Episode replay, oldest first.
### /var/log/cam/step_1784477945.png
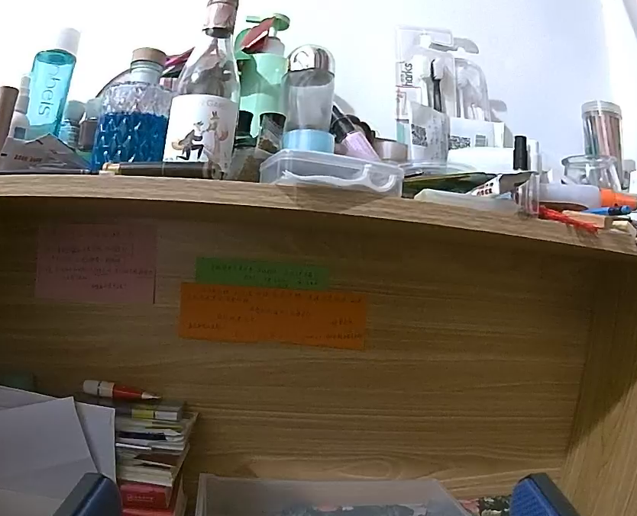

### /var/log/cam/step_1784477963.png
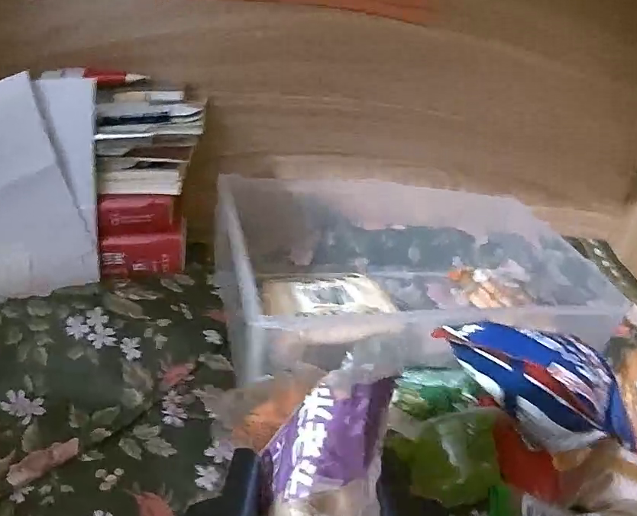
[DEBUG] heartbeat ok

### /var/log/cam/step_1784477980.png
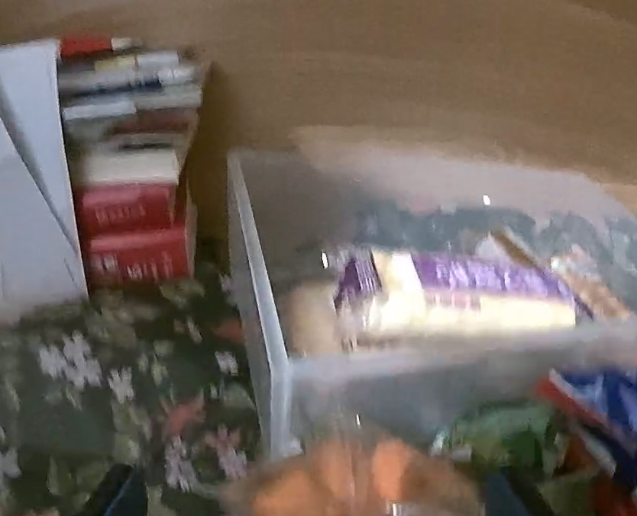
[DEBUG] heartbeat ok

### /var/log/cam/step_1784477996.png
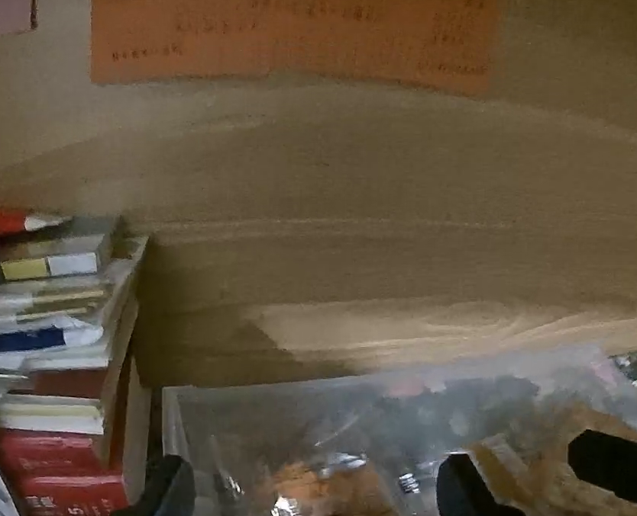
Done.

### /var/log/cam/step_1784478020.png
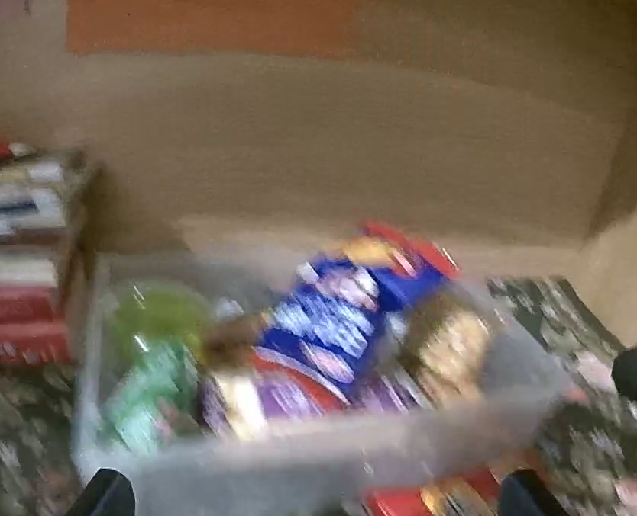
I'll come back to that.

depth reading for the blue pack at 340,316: 8.7 inches.
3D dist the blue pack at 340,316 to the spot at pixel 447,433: 3.1 inches.
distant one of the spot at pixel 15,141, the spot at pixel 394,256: The spot at pixel 15,141.
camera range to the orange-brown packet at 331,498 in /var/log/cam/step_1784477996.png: 7.1 inches.
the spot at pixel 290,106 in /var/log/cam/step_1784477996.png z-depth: 9.0 inches.
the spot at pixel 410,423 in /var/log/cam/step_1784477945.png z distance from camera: 20.8 inches.
